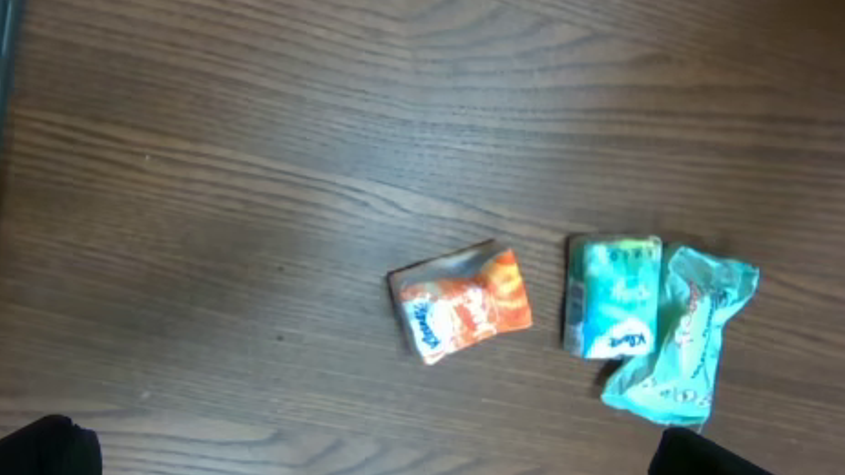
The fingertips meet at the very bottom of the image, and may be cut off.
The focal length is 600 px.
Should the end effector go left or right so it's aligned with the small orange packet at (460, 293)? right
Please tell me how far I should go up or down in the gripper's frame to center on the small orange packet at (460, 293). 10.4 centimeters down
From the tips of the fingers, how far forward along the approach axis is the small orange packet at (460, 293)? about 22.2 centimeters
